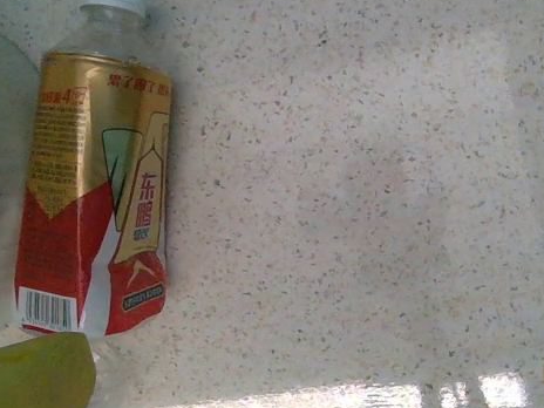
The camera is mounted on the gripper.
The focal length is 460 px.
### Depth reading at point x=287, y=319?
Options: 0.274 meters | 0.495 meters
0.274 meters

### Point x=256, y=20 — depth?
Options: 0.157 meters | 0.261 meters
0.261 meters

### Given point x=0, y=338 and point x=412, y=318, return the one closer to the camera.
Options: point x=412, y=318 | point x=0, y=338
point x=412, y=318

### the depth at point x=427, y=303?
Options: 0.154 meters | 0.254 meters
0.254 meters

### What distance is there between point x=256, y=20 and point x=412, y=318?
Options: 0.476 meters | 0.302 meters | 0.122 meters | 0.192 meters
0.192 meters

### Give me the depth of point x=222, y=333.
Options: 0.073 meters | 0.144 meters | 0.037 meters | 0.284 meters
0.284 meters

### What's the depth to point x=213, y=51?
Options: 0.149 meters | 0.268 meters
0.268 meters

### Estimate the distance that separates point x=427, y=303 and point x=213, y=51.
Options: 0.402 meters | 0.852 meters | 1.805 meters | 0.190 meters
0.190 meters

